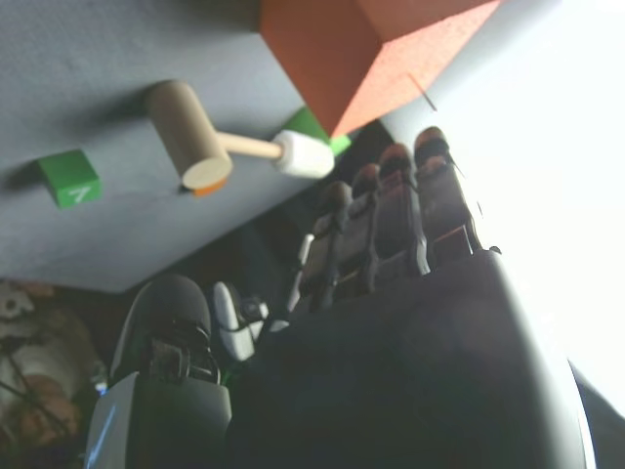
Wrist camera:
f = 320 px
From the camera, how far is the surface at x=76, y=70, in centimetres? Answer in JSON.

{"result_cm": 18.5}

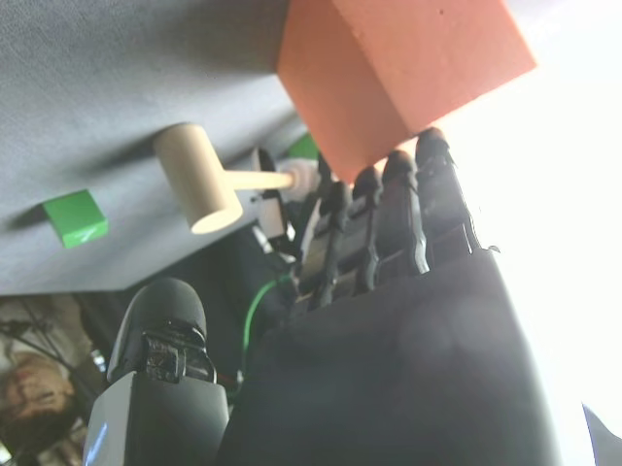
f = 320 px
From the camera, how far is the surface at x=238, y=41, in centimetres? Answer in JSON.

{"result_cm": 18.3}

